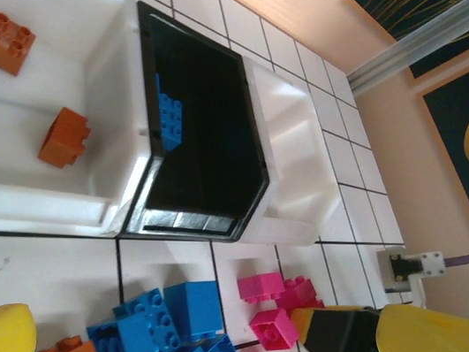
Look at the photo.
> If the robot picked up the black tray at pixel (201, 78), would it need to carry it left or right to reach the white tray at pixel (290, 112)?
right
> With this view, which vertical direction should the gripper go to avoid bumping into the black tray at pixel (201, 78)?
down
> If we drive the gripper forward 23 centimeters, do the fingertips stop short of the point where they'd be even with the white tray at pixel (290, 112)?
yes
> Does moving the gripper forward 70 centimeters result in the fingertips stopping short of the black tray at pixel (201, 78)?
no
